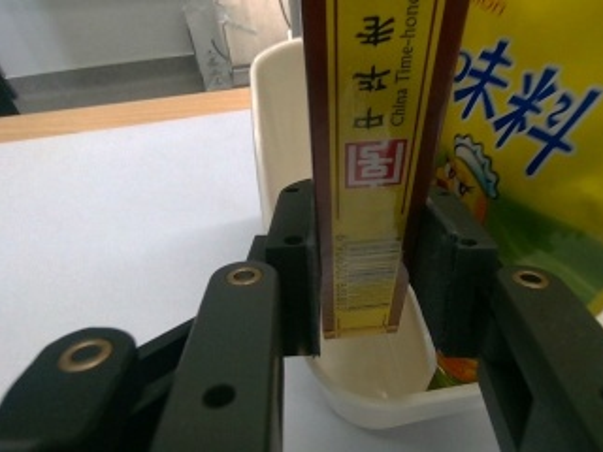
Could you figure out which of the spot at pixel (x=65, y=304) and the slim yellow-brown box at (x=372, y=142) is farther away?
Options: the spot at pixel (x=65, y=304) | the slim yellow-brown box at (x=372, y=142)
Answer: the spot at pixel (x=65, y=304)
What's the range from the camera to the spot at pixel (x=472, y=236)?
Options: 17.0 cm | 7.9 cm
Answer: 7.9 cm
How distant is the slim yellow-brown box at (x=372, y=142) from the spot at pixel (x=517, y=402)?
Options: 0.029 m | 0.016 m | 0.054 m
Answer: 0.054 m
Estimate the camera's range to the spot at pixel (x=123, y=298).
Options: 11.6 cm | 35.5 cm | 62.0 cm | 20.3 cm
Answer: 20.3 cm
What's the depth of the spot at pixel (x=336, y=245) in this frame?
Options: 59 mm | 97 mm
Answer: 97 mm
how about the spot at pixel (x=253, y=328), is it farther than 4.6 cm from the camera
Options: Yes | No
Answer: Yes
